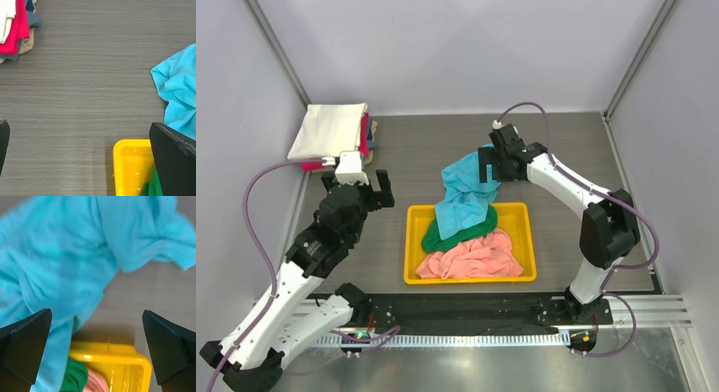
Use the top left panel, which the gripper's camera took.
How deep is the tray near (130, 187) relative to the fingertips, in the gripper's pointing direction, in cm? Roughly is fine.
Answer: Roughly 6 cm.
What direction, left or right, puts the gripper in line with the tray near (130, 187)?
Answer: Right.
